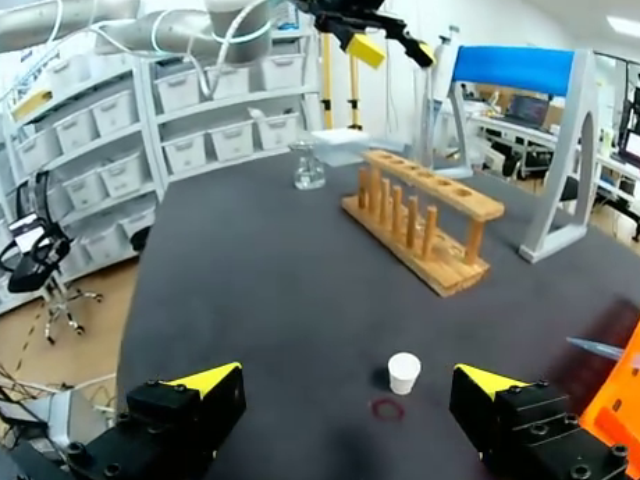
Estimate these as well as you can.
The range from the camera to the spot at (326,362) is 21.4cm.
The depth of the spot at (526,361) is 17.8cm.
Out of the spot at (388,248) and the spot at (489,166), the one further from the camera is the spot at (489,166).
